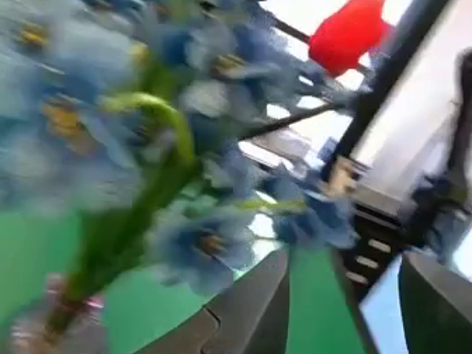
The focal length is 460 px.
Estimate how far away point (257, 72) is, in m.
0.17
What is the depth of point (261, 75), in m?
0.17
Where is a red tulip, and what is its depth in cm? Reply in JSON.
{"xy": [353, 31], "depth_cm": 20.3}
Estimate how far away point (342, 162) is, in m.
0.81
